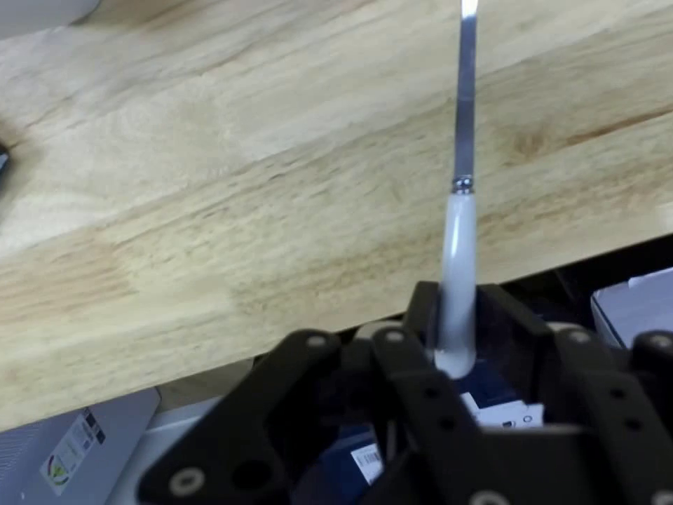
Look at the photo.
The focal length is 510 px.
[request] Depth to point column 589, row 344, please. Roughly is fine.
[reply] 12 cm
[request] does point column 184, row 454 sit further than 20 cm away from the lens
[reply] nope
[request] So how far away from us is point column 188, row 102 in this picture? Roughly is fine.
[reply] 27 cm
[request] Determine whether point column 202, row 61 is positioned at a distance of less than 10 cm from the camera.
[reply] nope
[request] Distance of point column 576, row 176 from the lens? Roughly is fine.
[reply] 27 cm
